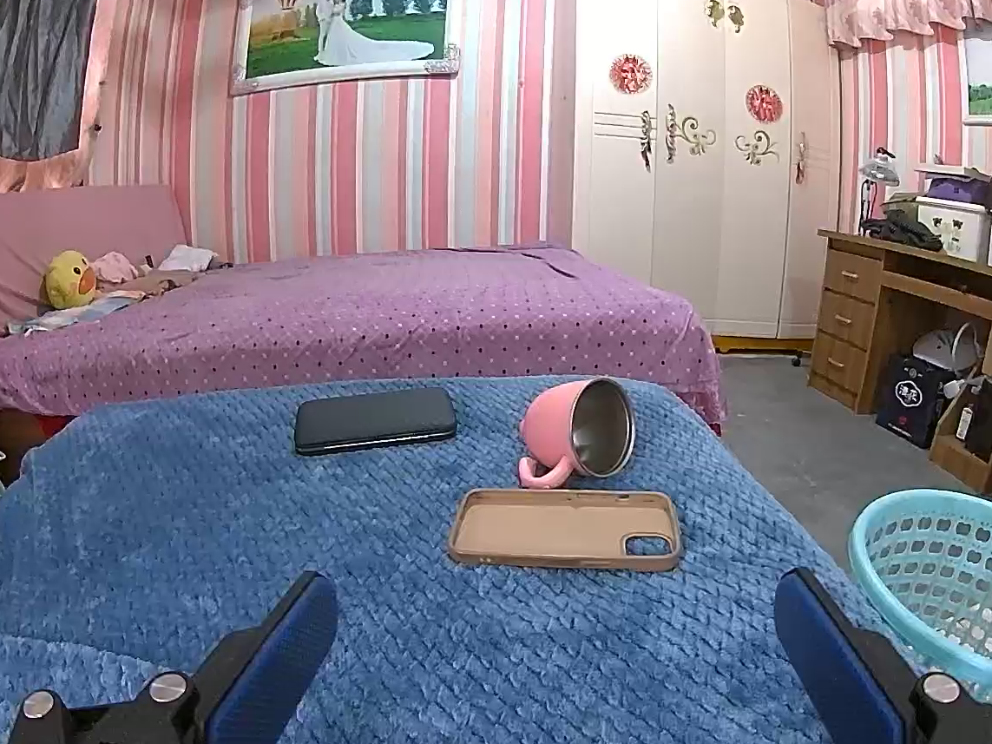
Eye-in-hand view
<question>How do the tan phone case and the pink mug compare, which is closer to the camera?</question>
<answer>The tan phone case</answer>
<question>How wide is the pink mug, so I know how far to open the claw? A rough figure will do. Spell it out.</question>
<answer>Nine centimetres</answer>
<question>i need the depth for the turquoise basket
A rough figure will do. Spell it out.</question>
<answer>Forty centimetres</answer>
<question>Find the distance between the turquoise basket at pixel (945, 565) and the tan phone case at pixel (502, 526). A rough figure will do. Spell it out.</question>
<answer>Forty-two centimetres</answer>
